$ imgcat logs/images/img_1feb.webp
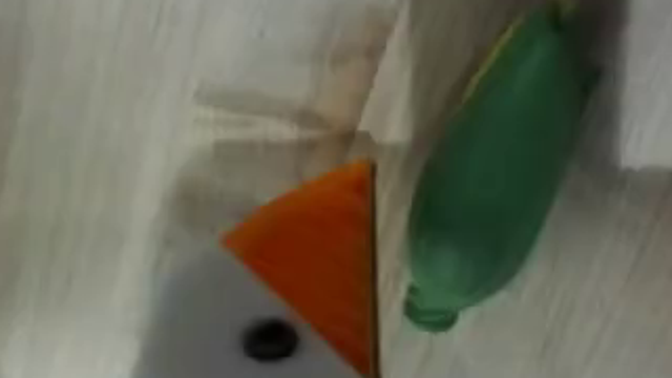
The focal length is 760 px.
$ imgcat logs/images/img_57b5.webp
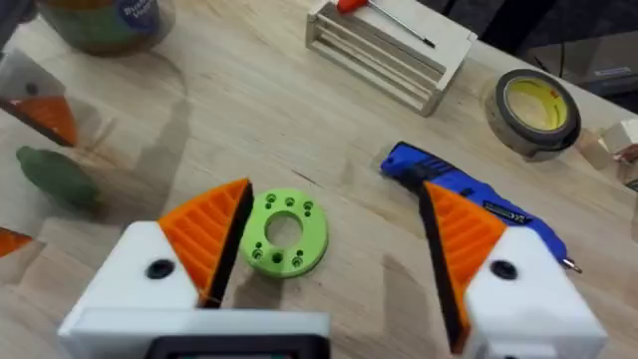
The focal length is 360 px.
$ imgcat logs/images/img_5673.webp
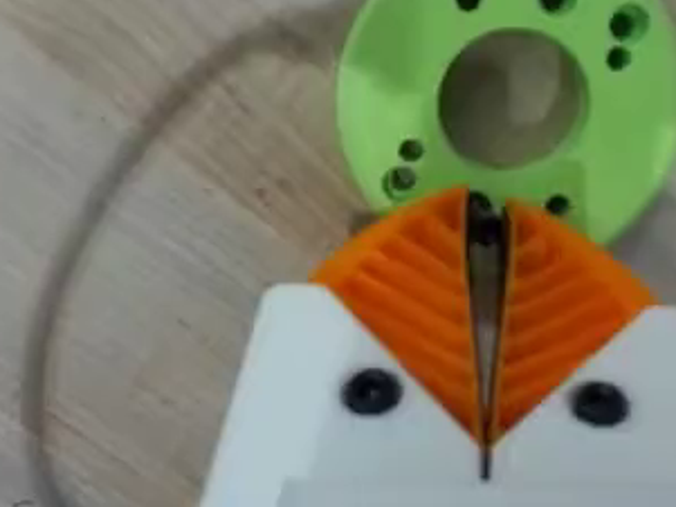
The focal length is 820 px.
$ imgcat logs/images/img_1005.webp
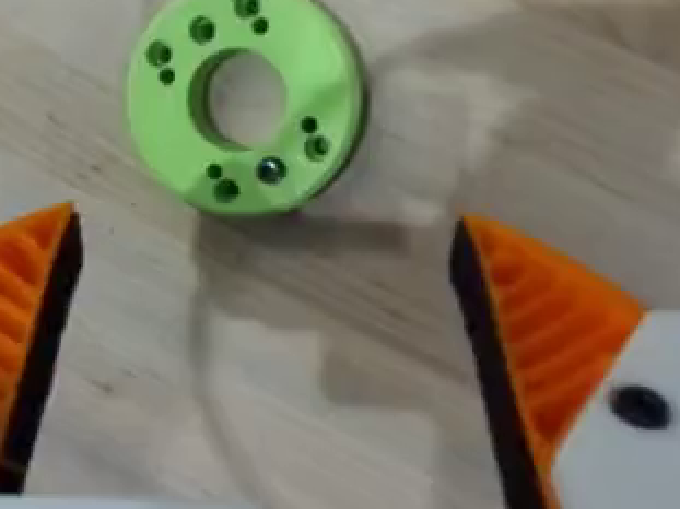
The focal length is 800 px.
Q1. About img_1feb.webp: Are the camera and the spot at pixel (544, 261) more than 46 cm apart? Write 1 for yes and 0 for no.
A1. 0

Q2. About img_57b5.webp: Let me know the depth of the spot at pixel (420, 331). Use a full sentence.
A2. From the lens, the spot at pixel (420, 331) is about 35 cm away.

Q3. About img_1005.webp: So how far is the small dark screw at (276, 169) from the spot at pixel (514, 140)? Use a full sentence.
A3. The vector from the small dark screw at (276, 169) to the spot at pixel (514, 140) has a length of 9 cm.

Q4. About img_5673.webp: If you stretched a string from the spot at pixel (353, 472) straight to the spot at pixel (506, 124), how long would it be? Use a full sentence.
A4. The actual distance between the spot at pixel (353, 472) and the spot at pixel (506, 124) is close to 12 cm.

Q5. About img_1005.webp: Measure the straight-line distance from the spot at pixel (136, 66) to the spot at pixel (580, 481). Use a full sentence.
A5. The vector from the spot at pixel (136, 66) to the spot at pixel (580, 481) has a length of 21 cm.

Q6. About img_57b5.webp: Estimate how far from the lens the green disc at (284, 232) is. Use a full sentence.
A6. The range from the camera to the green disc at (284, 232) is 37 cm.

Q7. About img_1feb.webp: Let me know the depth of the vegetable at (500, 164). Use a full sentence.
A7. The camera depth at the vegetable at (500, 164) is 18 cm.

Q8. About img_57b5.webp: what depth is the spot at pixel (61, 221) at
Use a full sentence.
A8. The spot at pixel (61, 221) has a depth from the camera of 35 cm.

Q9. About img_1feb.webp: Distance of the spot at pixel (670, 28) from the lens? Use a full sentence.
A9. The spot at pixel (670, 28) is at a depth of 20 cm.

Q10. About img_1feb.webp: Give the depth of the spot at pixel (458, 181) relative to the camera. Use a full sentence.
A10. The range from the camera to the spot at pixel (458, 181) is 19 cm.

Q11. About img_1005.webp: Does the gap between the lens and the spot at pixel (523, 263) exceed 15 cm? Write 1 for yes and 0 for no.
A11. 1

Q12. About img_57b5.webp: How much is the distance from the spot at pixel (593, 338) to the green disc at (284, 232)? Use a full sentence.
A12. From the spot at pixel (593, 338) to the green disc at (284, 232) it is 29 cm.

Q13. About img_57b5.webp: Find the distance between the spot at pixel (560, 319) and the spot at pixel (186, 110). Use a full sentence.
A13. Measured in 3D, the distance from the spot at pixel (560, 319) to the spot at pixel (186, 110) is 40 cm.

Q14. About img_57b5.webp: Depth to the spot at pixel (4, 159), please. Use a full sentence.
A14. Along the camera's viewing axis, the spot at pixel (4, 159) is 37 cm out.

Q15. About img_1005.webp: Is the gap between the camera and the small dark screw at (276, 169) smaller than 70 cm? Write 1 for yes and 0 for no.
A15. 1

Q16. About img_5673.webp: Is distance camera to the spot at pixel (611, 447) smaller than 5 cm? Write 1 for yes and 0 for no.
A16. 0

